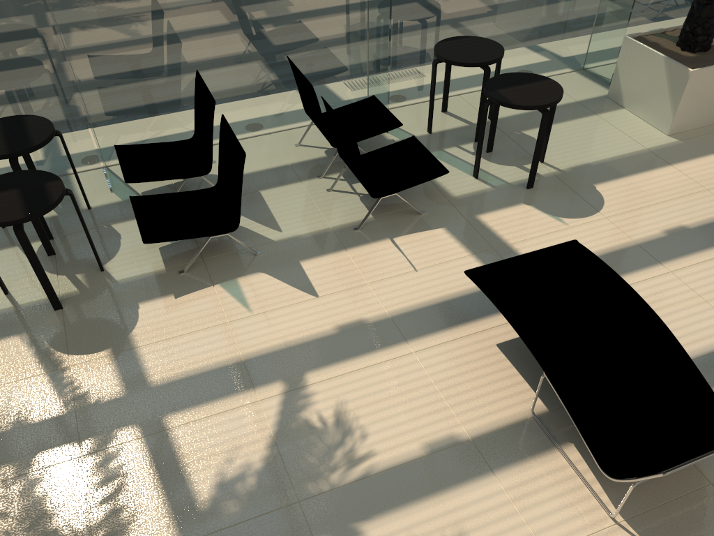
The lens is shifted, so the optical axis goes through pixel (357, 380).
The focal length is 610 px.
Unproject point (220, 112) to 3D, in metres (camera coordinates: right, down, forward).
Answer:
(-1.36, -2.69, 6.09)

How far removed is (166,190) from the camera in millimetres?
5737

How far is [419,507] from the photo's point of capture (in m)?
3.48

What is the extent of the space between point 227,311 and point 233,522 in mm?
1787

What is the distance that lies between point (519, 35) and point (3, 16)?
509 centimetres

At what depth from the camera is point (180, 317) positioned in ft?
15.0

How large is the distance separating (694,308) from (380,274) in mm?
2384

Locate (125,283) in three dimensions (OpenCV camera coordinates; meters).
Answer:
(-1.84, -0.78, 4.84)

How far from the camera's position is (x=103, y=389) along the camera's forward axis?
162 inches

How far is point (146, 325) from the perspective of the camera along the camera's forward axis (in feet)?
14.8

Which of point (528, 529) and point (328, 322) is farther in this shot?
point (328, 322)

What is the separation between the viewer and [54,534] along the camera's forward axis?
3.40 meters

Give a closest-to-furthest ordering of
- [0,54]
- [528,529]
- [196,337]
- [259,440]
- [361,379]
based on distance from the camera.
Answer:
1. [528,529]
2. [259,440]
3. [361,379]
4. [196,337]
5. [0,54]

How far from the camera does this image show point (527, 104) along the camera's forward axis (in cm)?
511

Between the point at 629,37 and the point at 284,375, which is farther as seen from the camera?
the point at 629,37

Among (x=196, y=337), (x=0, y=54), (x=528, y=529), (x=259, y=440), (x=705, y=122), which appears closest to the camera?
(x=528, y=529)

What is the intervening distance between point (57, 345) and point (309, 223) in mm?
2286

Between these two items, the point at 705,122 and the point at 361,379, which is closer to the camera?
the point at 361,379

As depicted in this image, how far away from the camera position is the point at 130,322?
454 cm

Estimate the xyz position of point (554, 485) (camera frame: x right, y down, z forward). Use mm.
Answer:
(1159, 610, 3564)

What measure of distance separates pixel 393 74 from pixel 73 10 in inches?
123

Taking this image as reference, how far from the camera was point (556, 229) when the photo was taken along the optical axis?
5231 millimetres

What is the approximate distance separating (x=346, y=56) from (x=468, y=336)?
359cm
